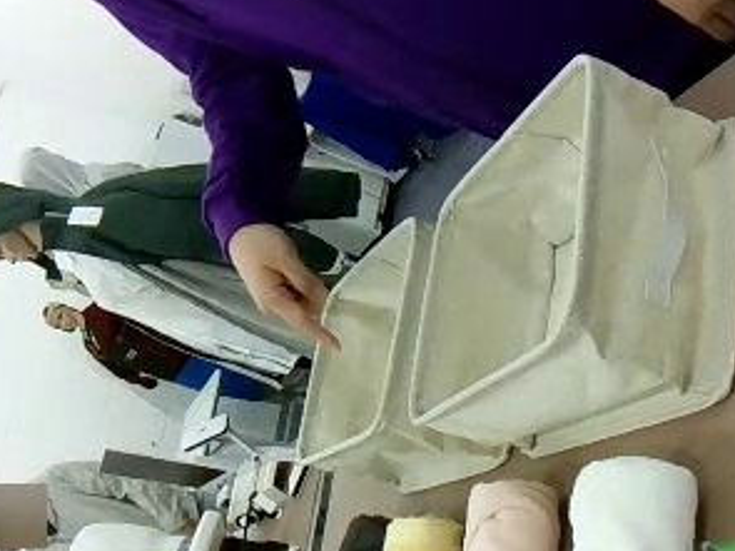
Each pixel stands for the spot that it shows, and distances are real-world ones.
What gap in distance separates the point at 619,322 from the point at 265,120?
0.529 m

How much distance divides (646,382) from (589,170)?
13.8cm

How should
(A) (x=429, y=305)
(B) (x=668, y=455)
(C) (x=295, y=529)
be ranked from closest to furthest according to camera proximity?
(B) (x=668, y=455) < (A) (x=429, y=305) < (C) (x=295, y=529)

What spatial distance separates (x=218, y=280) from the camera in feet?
7.164

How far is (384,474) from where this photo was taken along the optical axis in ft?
3.278

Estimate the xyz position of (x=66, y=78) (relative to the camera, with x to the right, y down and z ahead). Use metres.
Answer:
(-1.877, -1.225, 5.324)

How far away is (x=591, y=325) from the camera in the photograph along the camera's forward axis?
51.8cm

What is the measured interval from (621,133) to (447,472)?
45.8cm

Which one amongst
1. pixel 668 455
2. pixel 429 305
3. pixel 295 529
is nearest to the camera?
pixel 668 455

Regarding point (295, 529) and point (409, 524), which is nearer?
point (409, 524)

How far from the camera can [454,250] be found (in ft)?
2.672

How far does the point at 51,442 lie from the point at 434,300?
5.073 metres

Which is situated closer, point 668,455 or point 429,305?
point 668,455

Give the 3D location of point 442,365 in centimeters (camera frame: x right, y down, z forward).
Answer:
(6.4, 7.7, 77.7)

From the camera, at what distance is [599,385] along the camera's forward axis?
1.854ft

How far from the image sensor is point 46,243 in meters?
2.365

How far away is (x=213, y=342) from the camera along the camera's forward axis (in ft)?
7.475

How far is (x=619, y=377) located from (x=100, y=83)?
524.3 centimetres

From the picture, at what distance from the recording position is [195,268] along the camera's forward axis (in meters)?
2.184

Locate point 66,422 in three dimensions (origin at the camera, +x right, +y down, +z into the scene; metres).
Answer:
(-1.901, 0.890, 5.410)

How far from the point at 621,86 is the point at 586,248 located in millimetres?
137

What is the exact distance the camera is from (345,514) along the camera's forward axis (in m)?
1.230
